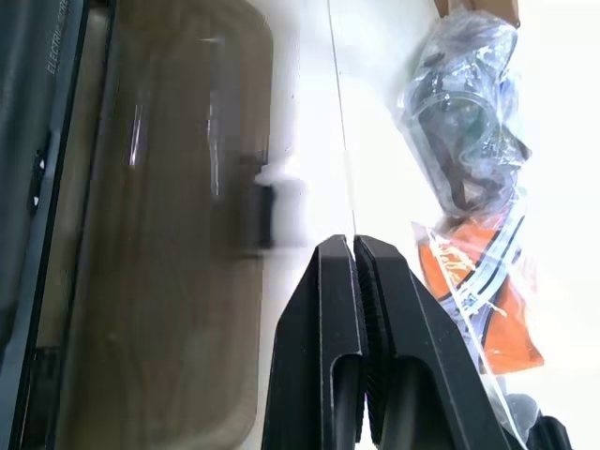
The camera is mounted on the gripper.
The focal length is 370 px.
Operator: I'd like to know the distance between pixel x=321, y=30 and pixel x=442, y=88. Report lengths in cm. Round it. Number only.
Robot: 13
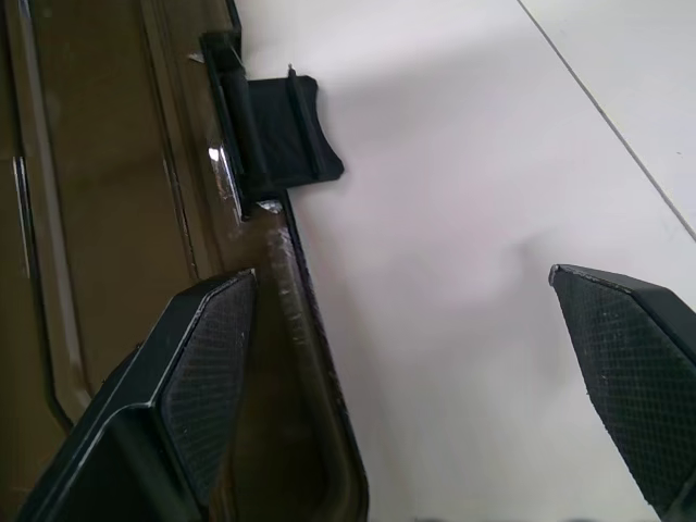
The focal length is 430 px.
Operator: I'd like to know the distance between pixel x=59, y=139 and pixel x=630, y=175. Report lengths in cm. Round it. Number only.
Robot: 18
